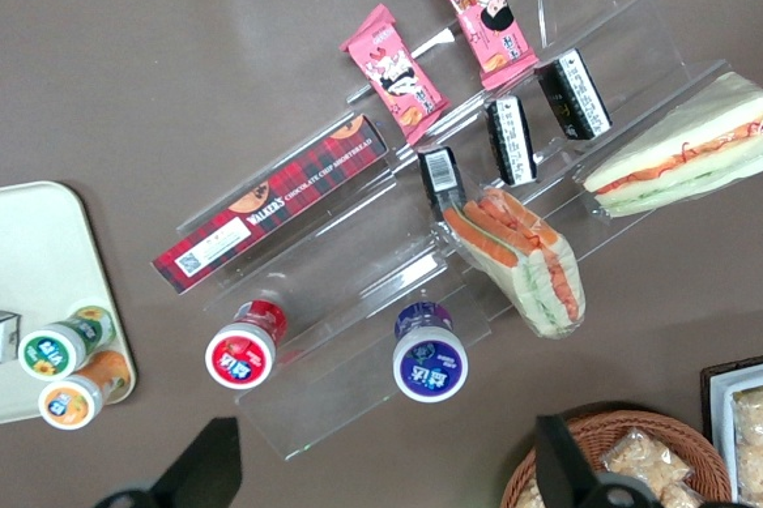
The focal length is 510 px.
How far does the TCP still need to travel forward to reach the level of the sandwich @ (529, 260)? Approximately 0.179 metres.
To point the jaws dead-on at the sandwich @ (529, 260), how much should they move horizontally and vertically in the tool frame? It's 0.078 metres to the right and 0.022 metres up in the gripper's frame.
